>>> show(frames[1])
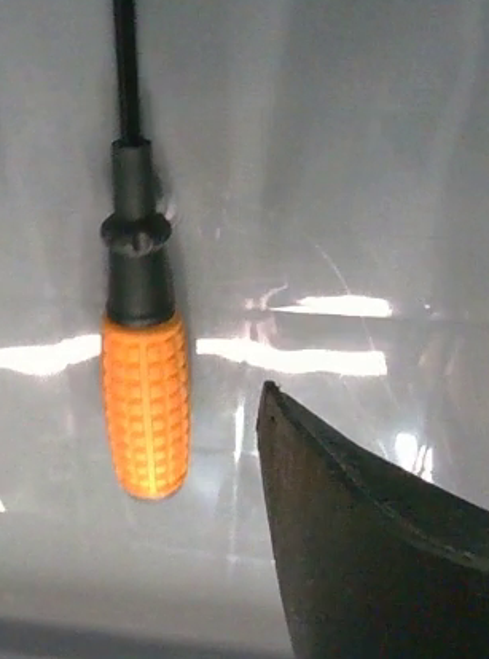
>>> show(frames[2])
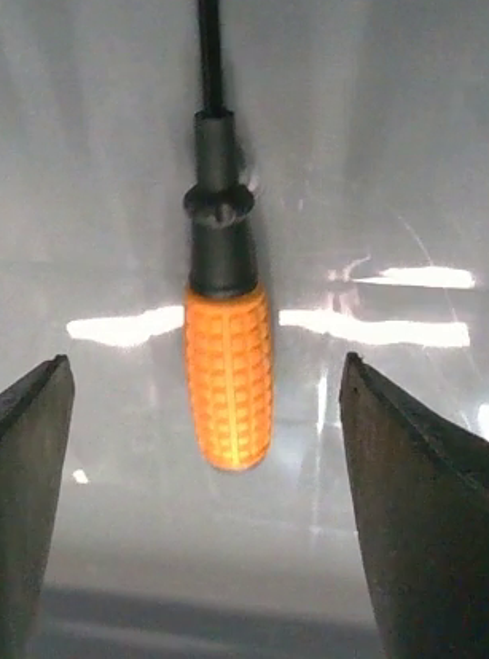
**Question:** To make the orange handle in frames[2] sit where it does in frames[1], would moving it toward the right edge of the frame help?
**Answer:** No.

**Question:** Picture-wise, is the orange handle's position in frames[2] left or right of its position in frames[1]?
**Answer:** Right.

